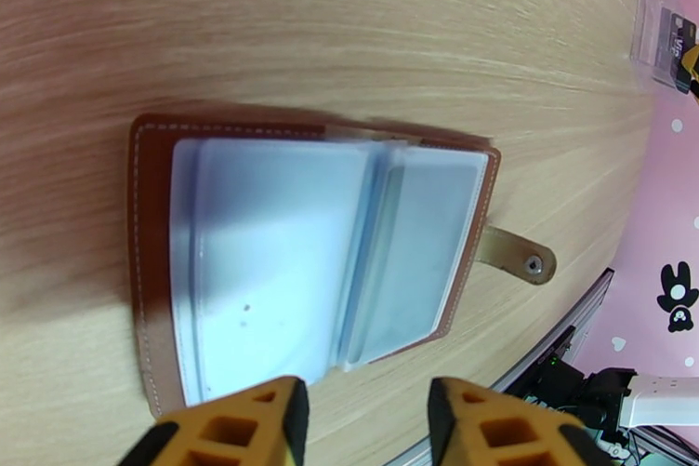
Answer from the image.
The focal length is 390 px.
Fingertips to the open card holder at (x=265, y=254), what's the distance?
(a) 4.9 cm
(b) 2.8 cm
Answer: a
